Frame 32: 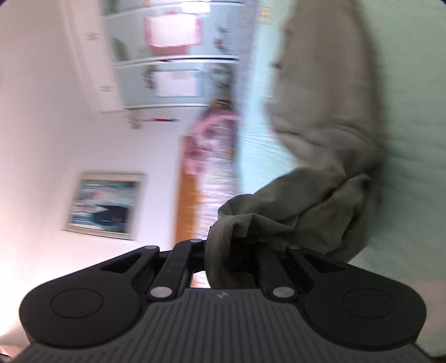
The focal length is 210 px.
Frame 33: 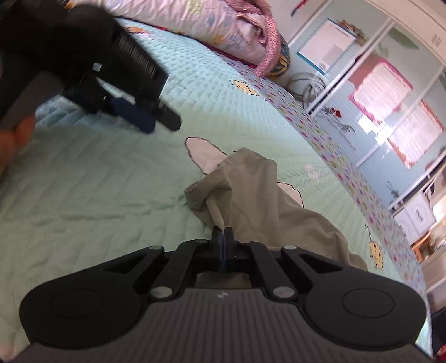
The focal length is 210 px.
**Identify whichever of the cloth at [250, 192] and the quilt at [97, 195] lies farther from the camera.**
cloth

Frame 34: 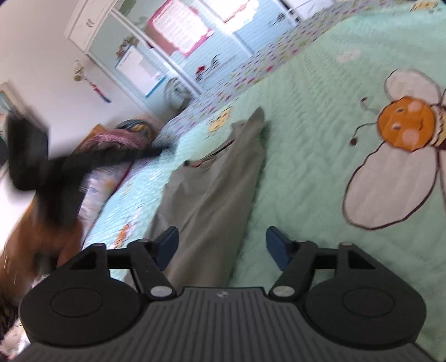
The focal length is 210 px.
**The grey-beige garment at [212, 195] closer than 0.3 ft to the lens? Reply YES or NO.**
NO

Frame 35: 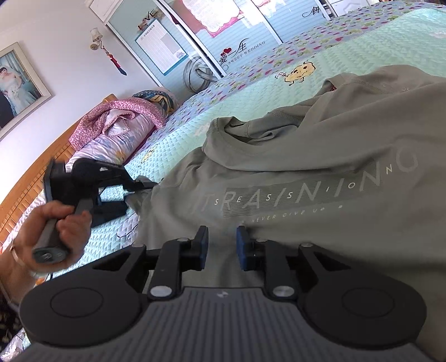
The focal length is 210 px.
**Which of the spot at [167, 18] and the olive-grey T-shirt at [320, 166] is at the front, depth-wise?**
olive-grey T-shirt at [320, 166]

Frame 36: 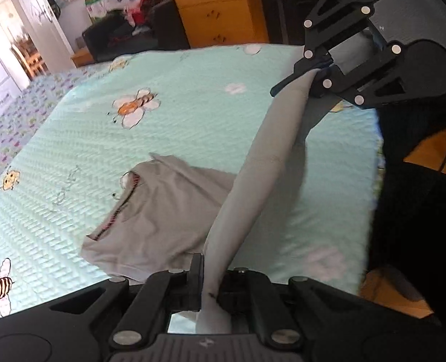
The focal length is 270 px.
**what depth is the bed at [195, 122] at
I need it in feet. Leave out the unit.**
1.8

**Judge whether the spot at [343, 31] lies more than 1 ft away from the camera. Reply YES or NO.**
NO

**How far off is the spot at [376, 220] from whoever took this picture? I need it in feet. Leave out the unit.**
1.0

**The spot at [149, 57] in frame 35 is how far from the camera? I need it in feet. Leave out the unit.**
6.6

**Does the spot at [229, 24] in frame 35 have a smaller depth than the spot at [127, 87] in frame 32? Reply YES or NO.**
YES

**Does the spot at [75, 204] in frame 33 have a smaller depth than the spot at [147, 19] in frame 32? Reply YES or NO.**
YES

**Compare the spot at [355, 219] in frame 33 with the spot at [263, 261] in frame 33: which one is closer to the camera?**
spot at [263, 261] in frame 33

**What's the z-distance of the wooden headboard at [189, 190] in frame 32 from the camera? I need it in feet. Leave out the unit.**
6.3

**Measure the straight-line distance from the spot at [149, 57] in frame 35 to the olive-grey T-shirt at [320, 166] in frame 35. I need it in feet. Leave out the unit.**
8.4

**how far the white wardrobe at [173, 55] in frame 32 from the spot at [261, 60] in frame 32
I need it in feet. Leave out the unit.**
6.3

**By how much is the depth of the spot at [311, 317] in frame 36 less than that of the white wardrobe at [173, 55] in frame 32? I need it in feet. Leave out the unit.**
6.7

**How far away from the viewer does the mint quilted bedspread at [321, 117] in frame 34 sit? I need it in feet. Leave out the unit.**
0.7

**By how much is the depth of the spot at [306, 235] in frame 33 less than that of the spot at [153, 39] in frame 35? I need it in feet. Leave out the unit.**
5.4

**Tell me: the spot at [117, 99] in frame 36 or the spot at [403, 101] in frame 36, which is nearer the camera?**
spot at [403, 101] in frame 36

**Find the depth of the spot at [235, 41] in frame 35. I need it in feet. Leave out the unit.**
5.5

